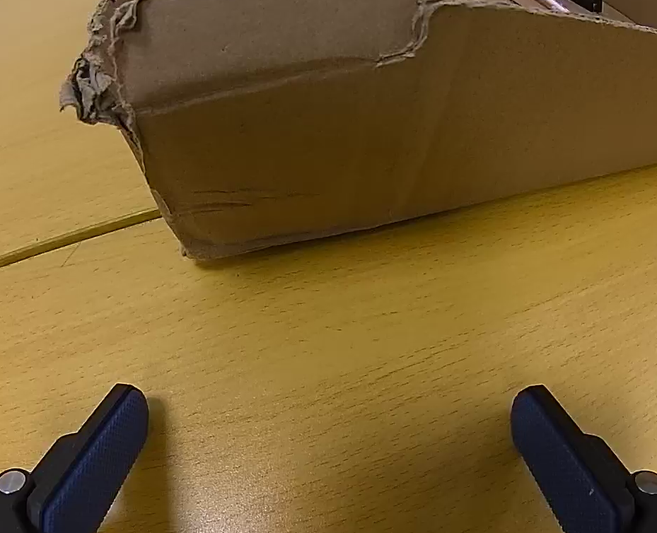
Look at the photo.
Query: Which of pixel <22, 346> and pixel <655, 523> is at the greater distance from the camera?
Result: pixel <22, 346>
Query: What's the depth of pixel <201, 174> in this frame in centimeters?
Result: 9
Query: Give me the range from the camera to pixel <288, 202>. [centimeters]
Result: 11
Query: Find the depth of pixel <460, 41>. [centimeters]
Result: 7
